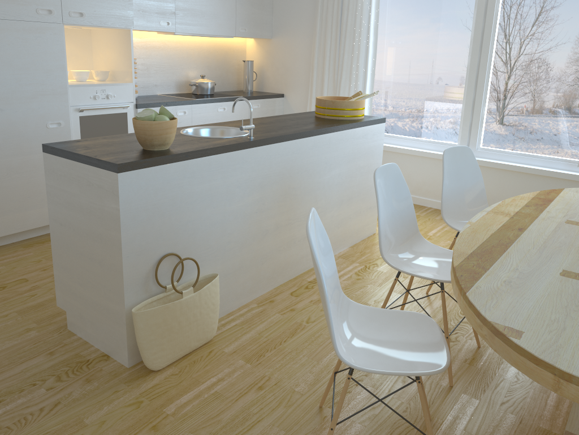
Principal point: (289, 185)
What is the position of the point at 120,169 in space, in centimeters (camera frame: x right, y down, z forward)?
(-69, -7, 205)

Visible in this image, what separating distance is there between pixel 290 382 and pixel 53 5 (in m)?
2.97

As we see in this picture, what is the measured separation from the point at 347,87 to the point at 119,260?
3487 mm

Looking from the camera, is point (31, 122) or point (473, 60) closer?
point (31, 122)

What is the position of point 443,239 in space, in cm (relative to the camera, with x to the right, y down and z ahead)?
(125, 43, 404)

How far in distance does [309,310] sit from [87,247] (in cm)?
125

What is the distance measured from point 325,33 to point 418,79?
1.08 meters

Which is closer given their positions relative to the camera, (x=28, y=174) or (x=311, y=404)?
(x=311, y=404)

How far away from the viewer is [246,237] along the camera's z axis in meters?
2.79

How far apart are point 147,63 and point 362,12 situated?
2154mm

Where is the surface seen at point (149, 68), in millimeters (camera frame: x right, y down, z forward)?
(-1373, -1147, 4911)

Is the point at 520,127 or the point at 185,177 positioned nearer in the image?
the point at 185,177

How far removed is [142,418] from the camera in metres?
1.97

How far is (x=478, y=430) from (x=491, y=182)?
2918mm

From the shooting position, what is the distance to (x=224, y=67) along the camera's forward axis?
18.8 ft

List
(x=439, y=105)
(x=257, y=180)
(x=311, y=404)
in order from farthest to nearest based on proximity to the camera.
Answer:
(x=439, y=105), (x=257, y=180), (x=311, y=404)

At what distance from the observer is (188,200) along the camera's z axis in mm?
2382

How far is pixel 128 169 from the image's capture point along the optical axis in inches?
82.0

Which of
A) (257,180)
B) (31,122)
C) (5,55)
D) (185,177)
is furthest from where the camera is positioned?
(31,122)

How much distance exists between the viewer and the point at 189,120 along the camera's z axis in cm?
466

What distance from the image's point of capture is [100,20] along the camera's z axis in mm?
3783

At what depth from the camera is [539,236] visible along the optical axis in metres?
2.04

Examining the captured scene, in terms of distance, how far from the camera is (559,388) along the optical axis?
1172 mm
